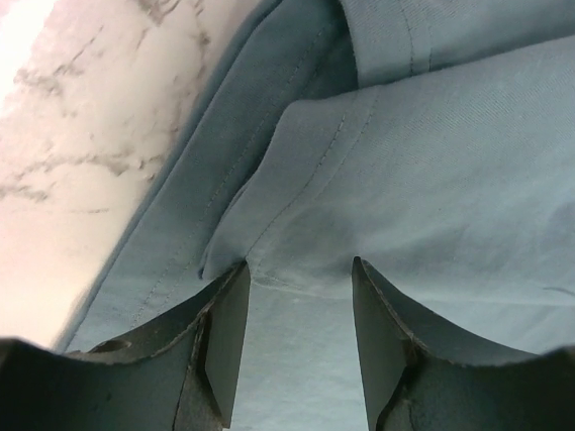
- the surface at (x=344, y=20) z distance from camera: 120mm
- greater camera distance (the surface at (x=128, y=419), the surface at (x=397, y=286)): The surface at (x=397, y=286)
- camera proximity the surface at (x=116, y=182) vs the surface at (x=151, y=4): The surface at (x=151, y=4)
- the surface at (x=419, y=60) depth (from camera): 127mm
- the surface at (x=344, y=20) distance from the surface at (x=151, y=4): 55mm
